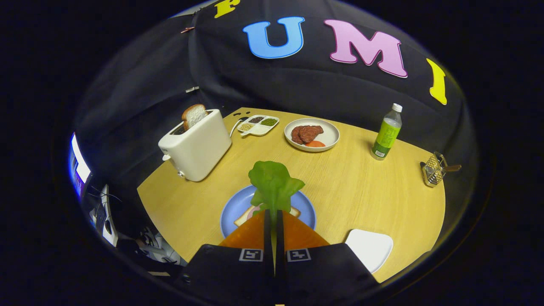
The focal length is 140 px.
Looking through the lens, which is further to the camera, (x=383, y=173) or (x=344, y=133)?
(x=344, y=133)

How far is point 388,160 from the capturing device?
0.371m

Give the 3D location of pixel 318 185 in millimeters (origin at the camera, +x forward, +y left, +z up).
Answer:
(343, -109, -81)

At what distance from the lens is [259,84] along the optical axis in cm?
65.9

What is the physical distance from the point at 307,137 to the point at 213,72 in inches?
32.52

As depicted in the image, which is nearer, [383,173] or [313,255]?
[313,255]

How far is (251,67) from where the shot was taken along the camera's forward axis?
0.588 metres

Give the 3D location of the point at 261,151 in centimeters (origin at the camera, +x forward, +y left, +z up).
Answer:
(46.1, 4.8, 2.5)

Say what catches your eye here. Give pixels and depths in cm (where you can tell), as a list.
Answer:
- bottle [386, 133]: 30.6 cm
- screen [78, 168]
- tabletop [361, 191]: 30.8 cm
- toaster [196, 146]: 33.2 cm

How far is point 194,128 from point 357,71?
635mm

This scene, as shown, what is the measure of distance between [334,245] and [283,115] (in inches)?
26.27

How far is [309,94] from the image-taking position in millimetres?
584

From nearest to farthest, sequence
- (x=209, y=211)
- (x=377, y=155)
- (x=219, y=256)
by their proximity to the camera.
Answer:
1. (x=219, y=256)
2. (x=209, y=211)
3. (x=377, y=155)

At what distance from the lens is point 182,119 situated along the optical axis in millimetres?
300

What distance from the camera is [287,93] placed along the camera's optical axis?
0.636 m

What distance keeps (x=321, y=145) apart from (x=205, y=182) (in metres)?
0.392

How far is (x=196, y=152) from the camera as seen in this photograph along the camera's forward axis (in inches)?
13.25

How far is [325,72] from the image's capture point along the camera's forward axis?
46.1cm
